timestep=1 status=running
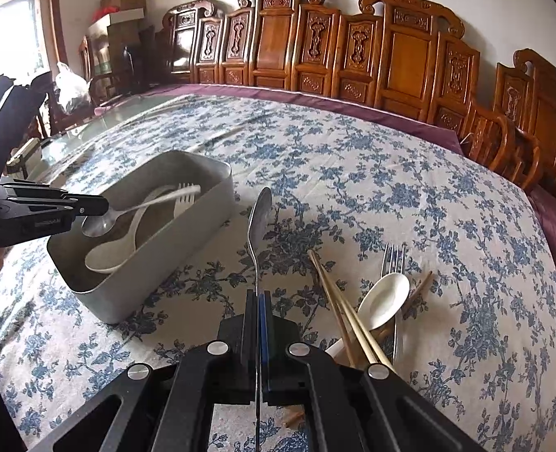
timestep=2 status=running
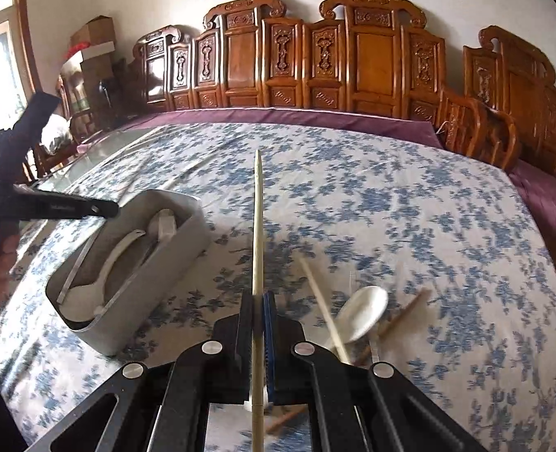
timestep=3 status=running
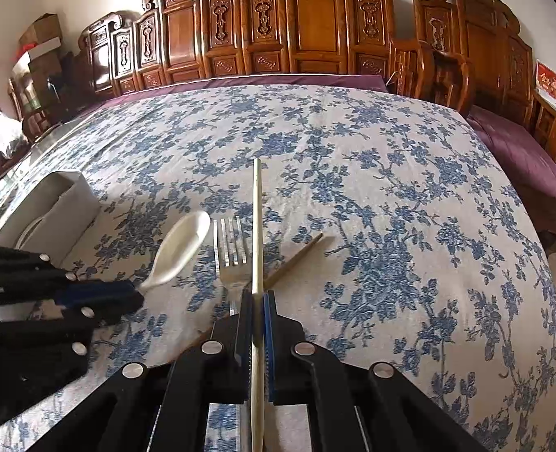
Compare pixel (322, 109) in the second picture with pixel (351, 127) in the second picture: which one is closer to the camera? Pixel (351, 127) in the second picture.
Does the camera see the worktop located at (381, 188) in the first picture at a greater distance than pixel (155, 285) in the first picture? Yes.
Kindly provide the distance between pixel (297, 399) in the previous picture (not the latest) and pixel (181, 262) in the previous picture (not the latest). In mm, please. 229 mm.
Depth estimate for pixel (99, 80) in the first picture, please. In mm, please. 1207 mm.
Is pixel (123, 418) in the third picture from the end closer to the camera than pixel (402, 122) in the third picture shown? Yes.
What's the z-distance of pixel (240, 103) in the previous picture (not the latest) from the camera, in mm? 1308 mm.
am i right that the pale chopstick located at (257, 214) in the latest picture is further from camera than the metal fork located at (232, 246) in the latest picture No.
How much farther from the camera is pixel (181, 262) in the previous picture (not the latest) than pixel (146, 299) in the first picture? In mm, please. 57 mm.
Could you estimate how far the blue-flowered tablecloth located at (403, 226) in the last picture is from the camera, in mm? 210 mm.
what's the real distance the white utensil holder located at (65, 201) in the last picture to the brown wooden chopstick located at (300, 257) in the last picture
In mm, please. 250 mm.
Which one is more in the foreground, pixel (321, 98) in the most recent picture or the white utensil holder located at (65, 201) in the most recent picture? The white utensil holder located at (65, 201) in the most recent picture.
